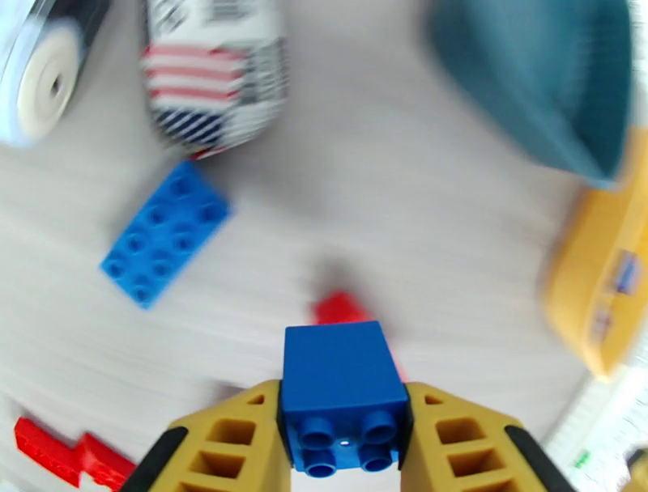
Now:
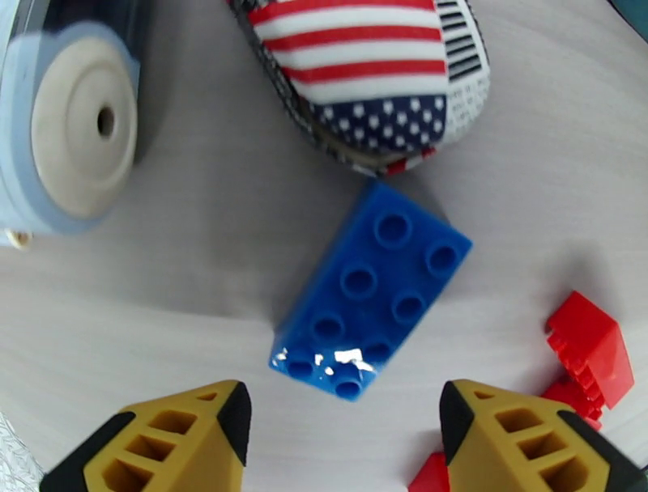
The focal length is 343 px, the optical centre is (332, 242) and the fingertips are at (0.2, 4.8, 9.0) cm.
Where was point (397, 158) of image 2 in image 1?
[199, 150]
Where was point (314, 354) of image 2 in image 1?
[125, 263]
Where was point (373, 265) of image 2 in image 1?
[165, 210]
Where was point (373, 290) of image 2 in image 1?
[161, 226]
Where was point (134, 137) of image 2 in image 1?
[67, 99]
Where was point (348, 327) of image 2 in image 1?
[145, 248]
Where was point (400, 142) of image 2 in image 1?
[189, 139]
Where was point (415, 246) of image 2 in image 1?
[193, 204]
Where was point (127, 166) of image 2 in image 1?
[59, 115]
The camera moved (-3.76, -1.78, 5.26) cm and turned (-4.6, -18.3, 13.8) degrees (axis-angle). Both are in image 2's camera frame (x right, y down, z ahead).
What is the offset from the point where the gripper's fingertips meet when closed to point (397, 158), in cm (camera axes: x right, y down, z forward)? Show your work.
In image 1: (199, 150)
Lens distortion: too large to triangulate
Estimated depth ~ 7.8 cm
Right of the camera = (x - centre x) * depth / focal length = (397 - 332) * 7.8 / 343 = 1.5 cm
Down from the camera = (y - centre y) * depth / focal length = (158 - 242) * 7.8 / 343 = -1.9 cm
Offset = (right, down, depth) - fingertips = (1.5, -1.9, 7.8) - (0.2, 4.8, 9.0) = (1.3, -6.7, -1.2) cm
If I closed now, would that point be between the fingertips? no
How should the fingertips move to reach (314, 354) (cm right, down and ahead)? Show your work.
In image 1: (125, 263)
Lens distortion: too large to triangulate
Estimated depth ~ 8.9 cm
Right of the camera = (x - centre x) * depth / focal length = (314 - 332) * 8.9 / 343 = -0.5 cm
Down from the camera = (y - centre y) * depth / focal length = (354 - 242) * 8.9 / 343 = 2.9 cm
Offset = (right, down, depth) - fingertips = (-0.5, 2.9, 8.9) - (0.2, 4.8, 9.0) = (-0.7, -1.9, -0.1) cm
If I closed now, would that point be between the fingertips? maybe
